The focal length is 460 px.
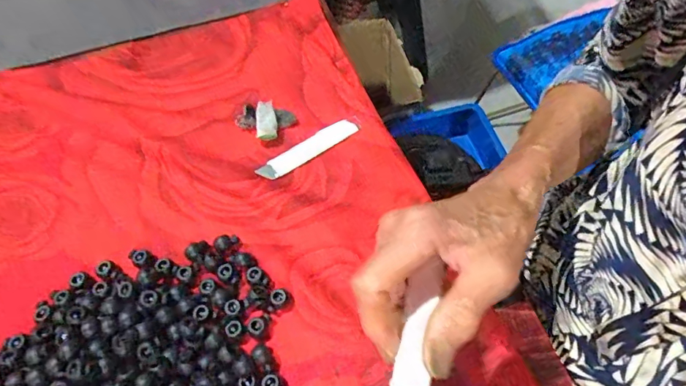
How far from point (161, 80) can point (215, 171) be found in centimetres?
13.9

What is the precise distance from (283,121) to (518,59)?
56.1 centimetres

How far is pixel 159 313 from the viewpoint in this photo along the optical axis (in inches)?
12.93

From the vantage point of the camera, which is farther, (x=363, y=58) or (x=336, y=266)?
(x=363, y=58)

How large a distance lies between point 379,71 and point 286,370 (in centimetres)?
76.4

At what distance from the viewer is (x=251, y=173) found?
0.410m

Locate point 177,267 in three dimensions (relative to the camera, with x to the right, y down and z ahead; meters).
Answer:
(-0.129, 0.058, 0.356)

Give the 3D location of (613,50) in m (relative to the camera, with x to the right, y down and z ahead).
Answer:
(0.195, -0.102, 0.328)

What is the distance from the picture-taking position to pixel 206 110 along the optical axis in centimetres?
46.4

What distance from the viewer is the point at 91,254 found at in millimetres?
380

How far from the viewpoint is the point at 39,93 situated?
474 mm

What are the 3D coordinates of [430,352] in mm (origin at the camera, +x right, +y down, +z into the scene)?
(42, 77, 220)

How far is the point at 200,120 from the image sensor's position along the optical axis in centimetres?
45.0

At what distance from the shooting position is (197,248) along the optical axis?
1.200ft

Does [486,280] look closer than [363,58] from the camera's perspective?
Yes

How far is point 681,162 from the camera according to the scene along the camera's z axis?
0.244 m

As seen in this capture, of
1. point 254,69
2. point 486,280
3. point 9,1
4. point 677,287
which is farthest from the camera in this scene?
point 9,1

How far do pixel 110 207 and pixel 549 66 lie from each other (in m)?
0.728

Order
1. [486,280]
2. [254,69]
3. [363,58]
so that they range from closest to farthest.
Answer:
[486,280] < [254,69] < [363,58]

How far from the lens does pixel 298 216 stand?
0.381 meters

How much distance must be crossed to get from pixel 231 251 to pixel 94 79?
0.266 meters

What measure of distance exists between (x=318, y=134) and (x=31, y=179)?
27.0cm

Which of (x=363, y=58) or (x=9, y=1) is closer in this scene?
(x=9, y=1)
